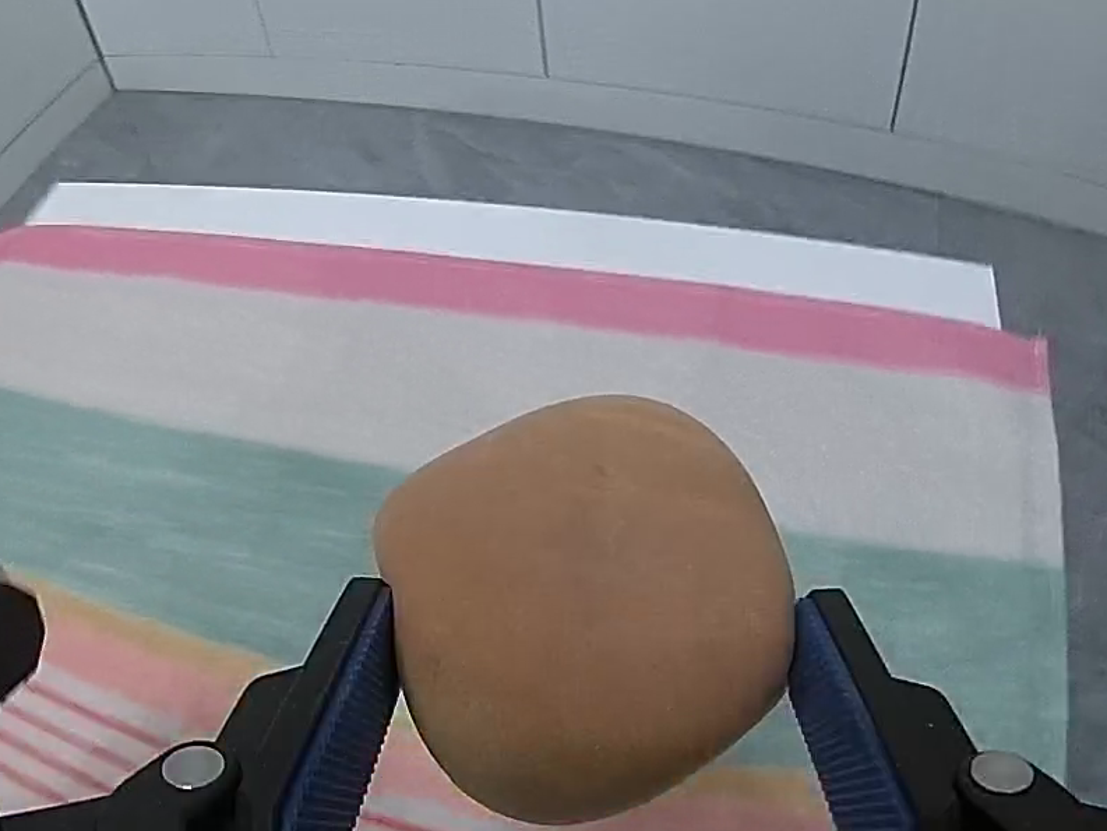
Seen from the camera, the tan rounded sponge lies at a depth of 10.9 centimetres.
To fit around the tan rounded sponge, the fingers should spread 5.5 centimetres.
